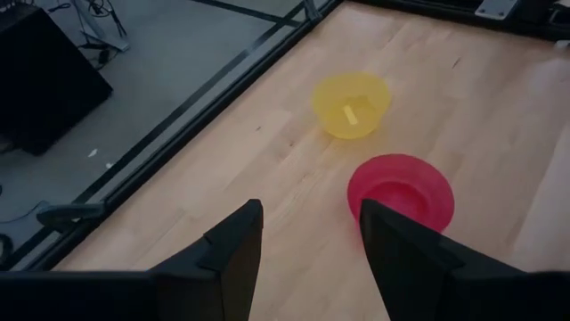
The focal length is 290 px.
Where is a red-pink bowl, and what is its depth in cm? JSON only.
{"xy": [401, 189], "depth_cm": 38.8}
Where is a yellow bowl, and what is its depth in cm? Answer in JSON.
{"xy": [352, 105], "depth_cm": 49.2}
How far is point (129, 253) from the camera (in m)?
0.414
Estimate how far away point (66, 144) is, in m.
1.872
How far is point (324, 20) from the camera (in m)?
0.664
